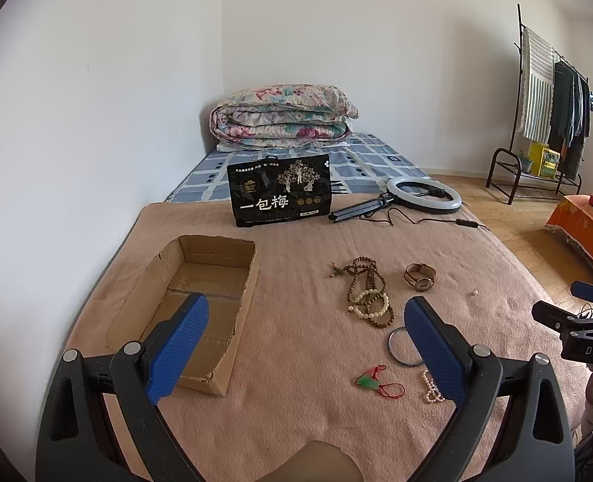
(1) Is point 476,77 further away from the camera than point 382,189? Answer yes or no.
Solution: Yes
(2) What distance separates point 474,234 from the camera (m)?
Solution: 0.533 m
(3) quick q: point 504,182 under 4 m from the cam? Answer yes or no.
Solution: Yes
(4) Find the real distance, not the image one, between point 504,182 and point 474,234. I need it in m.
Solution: 1.956 m
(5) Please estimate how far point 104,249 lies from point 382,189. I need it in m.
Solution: 0.816 m
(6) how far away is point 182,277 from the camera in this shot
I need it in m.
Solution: 0.425 m
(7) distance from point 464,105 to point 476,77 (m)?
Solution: 0.293 m
